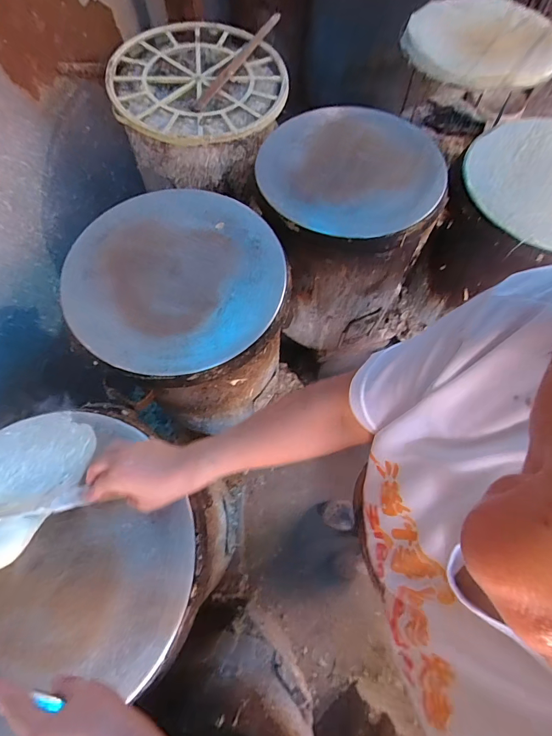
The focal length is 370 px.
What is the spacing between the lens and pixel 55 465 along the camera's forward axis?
506 mm

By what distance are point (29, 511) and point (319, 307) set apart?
0.713 metres

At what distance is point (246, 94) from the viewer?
890mm

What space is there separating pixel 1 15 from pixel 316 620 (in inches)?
70.08

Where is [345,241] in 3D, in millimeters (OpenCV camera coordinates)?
(129, -236, 694)

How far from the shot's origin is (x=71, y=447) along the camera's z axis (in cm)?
51.7

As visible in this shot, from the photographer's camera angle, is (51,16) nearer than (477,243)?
No

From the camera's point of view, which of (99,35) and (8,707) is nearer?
(8,707)

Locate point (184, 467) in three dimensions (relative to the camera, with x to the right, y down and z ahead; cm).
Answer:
(-10.4, 11.2, 42.0)

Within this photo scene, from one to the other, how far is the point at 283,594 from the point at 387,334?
3.046 feet

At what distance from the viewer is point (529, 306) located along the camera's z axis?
0.203 m

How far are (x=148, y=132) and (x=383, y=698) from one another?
163.5 centimetres

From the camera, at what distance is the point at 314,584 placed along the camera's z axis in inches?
50.09

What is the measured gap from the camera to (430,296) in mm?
1023

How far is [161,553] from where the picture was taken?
0.472m

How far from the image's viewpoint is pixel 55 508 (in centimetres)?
46.2

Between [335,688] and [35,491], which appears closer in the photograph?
[35,491]

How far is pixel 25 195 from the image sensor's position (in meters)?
0.900

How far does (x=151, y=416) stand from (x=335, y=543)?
2.661 ft

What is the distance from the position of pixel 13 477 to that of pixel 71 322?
24.5cm

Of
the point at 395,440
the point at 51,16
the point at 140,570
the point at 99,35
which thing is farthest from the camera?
the point at 99,35

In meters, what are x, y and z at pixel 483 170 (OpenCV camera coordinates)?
(0.432, -0.411, 0.774)

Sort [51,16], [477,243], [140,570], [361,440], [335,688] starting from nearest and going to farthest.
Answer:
[361,440] < [140,570] < [477,243] < [51,16] < [335,688]
